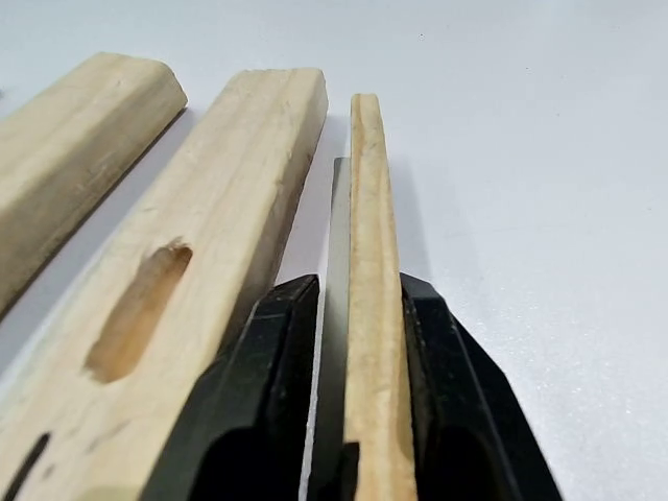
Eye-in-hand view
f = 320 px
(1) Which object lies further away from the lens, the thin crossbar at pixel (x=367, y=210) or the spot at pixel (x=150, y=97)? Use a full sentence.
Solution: Between the thin crossbar at pixel (x=367, y=210) and the spot at pixel (x=150, y=97), the one lying at greater depth is the spot at pixel (x=150, y=97).
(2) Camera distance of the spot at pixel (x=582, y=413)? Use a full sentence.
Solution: The spot at pixel (x=582, y=413) lies at roughly 7.9 centimeters from the camera.
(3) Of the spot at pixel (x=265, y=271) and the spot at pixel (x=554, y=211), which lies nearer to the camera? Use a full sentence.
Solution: Weighing the spot at pixel (x=265, y=271) against the spot at pixel (x=554, y=211) for camera distance, the nearer is the spot at pixel (x=265, y=271).
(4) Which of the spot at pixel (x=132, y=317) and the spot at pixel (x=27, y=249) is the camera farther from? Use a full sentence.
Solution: Given the spot at pixel (x=132, y=317) and the spot at pixel (x=27, y=249), the farther one from the lens is the spot at pixel (x=27, y=249).
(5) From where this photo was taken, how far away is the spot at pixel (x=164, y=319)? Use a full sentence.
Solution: The spot at pixel (x=164, y=319) is at a depth of 7.2 centimeters.
